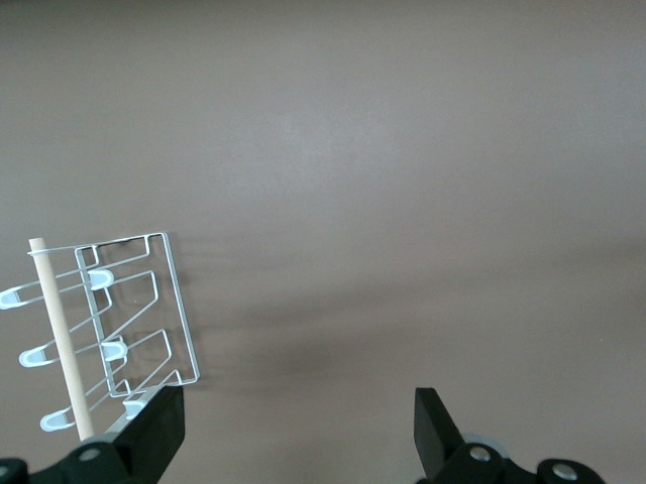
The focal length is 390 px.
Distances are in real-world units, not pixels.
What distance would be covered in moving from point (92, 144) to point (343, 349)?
0.466 metres

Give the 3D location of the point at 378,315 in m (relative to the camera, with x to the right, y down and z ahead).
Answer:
(0.076, 0.101, 0.578)

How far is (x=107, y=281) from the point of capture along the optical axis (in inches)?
16.26

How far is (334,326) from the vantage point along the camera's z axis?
57.9 cm

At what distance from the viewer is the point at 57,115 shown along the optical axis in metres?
0.545

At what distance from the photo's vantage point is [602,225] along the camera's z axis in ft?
1.858

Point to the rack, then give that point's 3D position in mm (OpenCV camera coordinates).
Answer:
(181, 313), at (-213, 98, 573)

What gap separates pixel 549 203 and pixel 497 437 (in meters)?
0.364

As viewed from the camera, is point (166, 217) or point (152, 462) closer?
point (152, 462)

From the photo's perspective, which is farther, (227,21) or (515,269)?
(515,269)

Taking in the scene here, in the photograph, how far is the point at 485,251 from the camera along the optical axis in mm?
569

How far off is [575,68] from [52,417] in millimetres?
798

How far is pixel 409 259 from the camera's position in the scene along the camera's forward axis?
57.0 cm

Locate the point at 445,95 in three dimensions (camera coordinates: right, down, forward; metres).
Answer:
(0.168, -0.212, 0.547)

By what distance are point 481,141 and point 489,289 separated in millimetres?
215

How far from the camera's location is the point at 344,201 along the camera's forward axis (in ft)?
1.839

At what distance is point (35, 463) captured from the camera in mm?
597

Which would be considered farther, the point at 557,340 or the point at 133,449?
the point at 557,340
